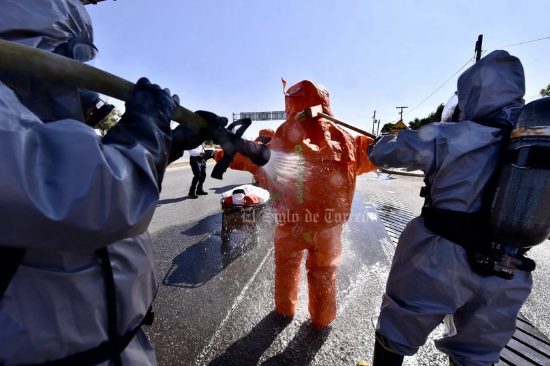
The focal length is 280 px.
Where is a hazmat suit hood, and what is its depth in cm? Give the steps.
Position in the image: (492, 90)
Endpoints: (477, 122), (509, 53)
Apparent size = √((509 − 477)² + (122 − 53)²) = 76 px
Physical size ≈ 36.3 cm
Depth = focal length × physical size / apparent size = 280 × 36.3 / 76 = 133.7 cm
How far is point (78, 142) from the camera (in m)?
0.695
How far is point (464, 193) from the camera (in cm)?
131.0
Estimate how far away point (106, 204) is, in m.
0.711
